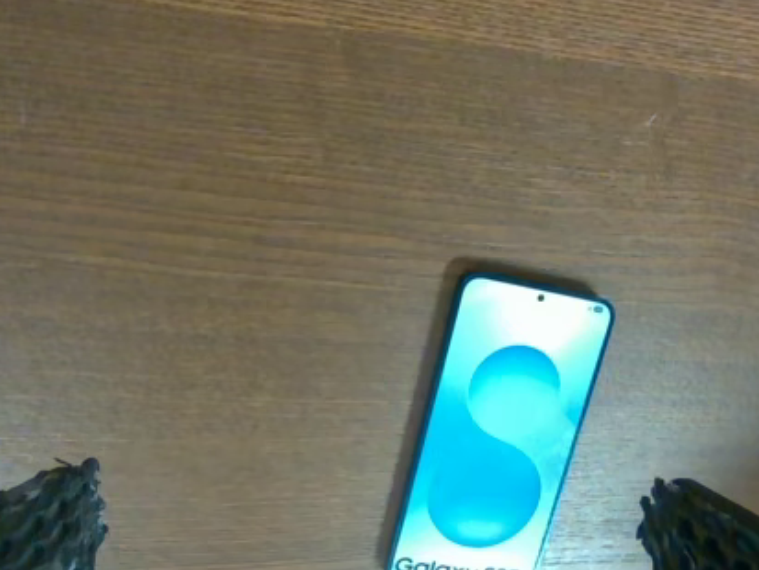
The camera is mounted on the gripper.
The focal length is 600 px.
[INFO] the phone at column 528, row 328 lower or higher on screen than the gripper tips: higher
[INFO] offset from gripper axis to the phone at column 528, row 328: 6.4 cm to the right and 5.9 cm down
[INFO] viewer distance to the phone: 26.8 cm
